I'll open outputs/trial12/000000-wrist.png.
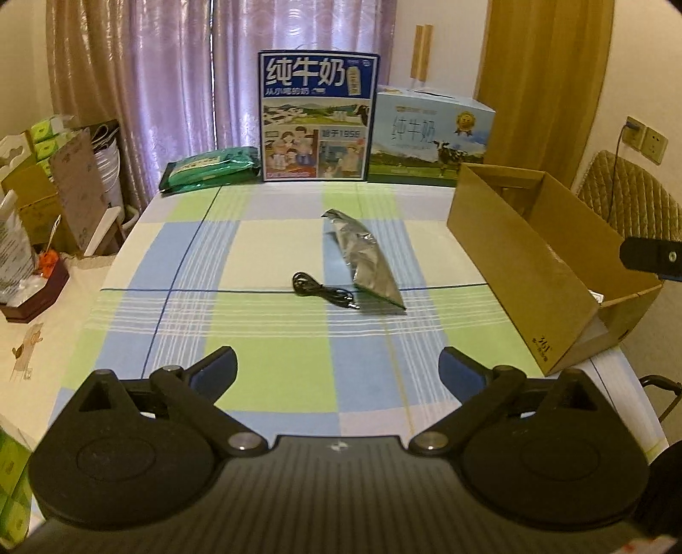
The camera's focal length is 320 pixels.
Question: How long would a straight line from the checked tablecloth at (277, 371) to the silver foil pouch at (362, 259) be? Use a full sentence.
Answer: Going straight from the checked tablecloth at (277, 371) to the silver foil pouch at (362, 259) covers 6.6 inches.

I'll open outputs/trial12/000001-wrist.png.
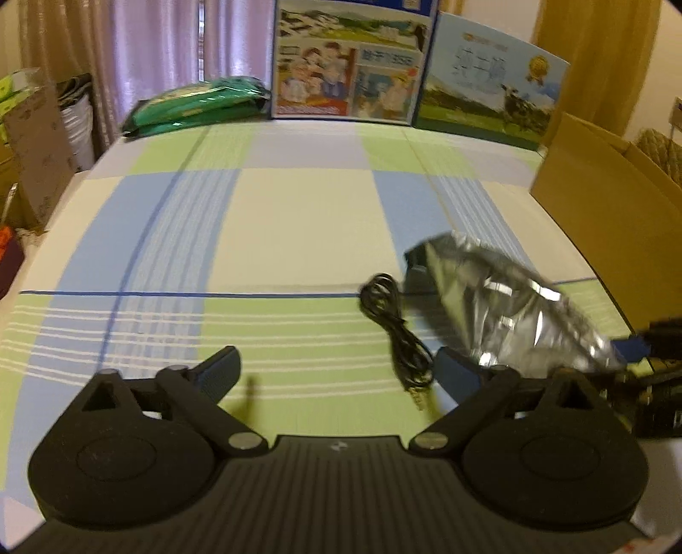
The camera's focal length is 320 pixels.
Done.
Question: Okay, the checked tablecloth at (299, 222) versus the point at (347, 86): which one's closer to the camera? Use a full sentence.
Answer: Between the checked tablecloth at (299, 222) and the point at (347, 86), the one more in the foreground is the checked tablecloth at (299, 222).

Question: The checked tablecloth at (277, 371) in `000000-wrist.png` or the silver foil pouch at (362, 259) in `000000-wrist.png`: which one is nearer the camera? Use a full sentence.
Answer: In the comparison between the checked tablecloth at (277, 371) in `000000-wrist.png` and the silver foil pouch at (362, 259) in `000000-wrist.png`, the closer to the camera is the checked tablecloth.

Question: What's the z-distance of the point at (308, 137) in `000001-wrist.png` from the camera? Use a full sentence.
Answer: The point at (308, 137) in `000001-wrist.png` appears at a camera distance of 15.5 inches.

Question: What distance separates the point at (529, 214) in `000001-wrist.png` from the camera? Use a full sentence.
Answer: Measured from the camera, the point at (529, 214) in `000001-wrist.png` is 13.4 inches away.

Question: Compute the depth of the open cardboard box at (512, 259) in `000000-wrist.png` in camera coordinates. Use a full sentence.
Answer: The estimated depth of the open cardboard box at (512, 259) in `000000-wrist.png` from the camera is 15.3 inches.

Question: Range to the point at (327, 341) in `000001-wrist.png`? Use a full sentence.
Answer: The range from the camera to the point at (327, 341) in `000001-wrist.png` is 7.9 inches.

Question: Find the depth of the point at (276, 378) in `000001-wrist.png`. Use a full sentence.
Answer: Looking through the camera, the point at (276, 378) in `000001-wrist.png` is about 7.0 inches away.

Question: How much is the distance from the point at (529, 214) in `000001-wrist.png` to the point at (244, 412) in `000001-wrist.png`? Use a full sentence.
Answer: The distance of the point at (529, 214) in `000001-wrist.png` from the point at (244, 412) in `000001-wrist.png` is about 14.6 inches.

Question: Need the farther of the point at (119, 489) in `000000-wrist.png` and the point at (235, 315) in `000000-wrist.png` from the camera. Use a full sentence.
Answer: From the camera's viewpoint, the farther of the point at (119, 489) in `000000-wrist.png` and the point at (235, 315) in `000000-wrist.png` is the point at (235, 315) in `000000-wrist.png`.

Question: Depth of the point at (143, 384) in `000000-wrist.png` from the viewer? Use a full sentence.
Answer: The range from the camera to the point at (143, 384) in `000000-wrist.png` is 3.2 inches.

